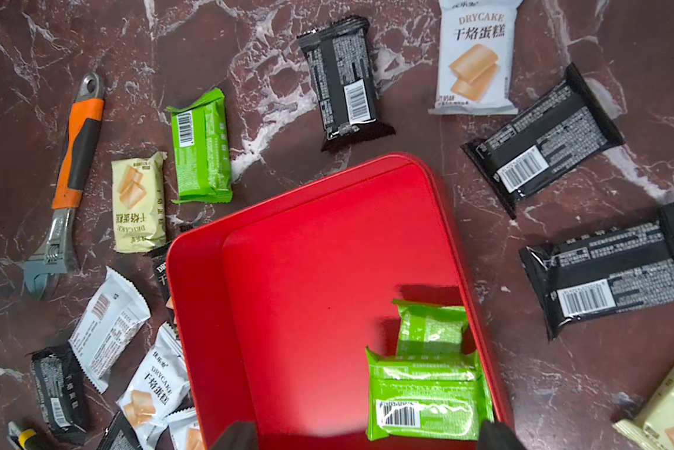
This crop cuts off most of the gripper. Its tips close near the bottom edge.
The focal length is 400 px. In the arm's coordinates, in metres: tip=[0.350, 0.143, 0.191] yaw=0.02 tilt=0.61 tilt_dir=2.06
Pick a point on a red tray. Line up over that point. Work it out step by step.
Red tray: at (299, 296)
Where the gripper would land: (444, 322)
Gap right in the image: about -0.109 m
Gap up in the image: about 0.009 m
Image right, in the arm's axes = (cos(yaw), sin(yaw)) = (cos(0.02), sin(0.02)) = (1.000, 0.020)
Image up, in the arm's axes = (-sin(yaw), cos(yaw)) = (-0.020, 1.000)
Move = gap right * image right + gap up * image up = -0.109 * (1.000, 0.020) + 0.009 * (-0.020, 1.000) = (-0.109, 0.007) m
Goal = tip + move = (0.350, 0.143) + (-0.109, 0.007) = (0.241, 0.150) m
Distance to move = sqrt((-0.109)^2 + 0.007^2) = 0.109 m
Lined up before moving (within 0.02 m)? 0.109 >= 0.02, so no
